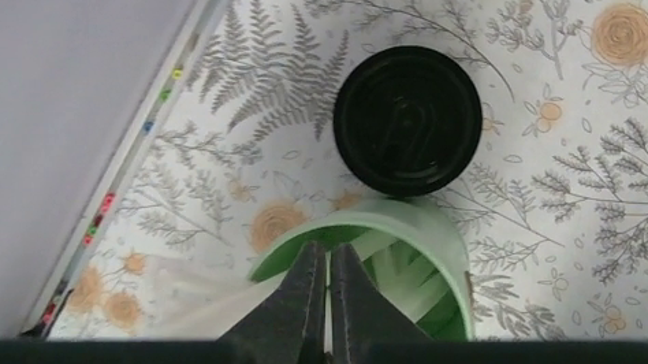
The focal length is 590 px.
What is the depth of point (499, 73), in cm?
39.0
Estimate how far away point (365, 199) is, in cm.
40.4
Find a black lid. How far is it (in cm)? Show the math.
Location: (409, 115)
Opposite edges: (408, 47), (408, 196)
Span in pixels = 196 − 47 = 149 px
True span ≈ 9.1 cm
Depth = focal length × true span / span in pixels = 590 × 9.1 / 149 = 36.0 cm
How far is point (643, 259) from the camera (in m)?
0.38
